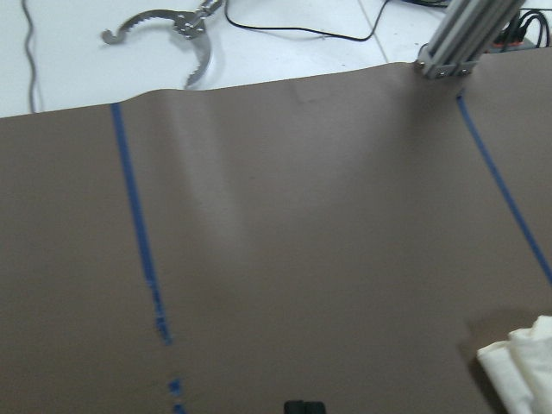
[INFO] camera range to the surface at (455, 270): 41.0 cm
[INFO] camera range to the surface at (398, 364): 36.8 cm
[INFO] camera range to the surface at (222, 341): 35.6 cm
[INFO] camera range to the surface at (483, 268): 41.4 cm
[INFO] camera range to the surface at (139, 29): 59.8 cm
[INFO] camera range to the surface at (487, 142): 47.6 cm
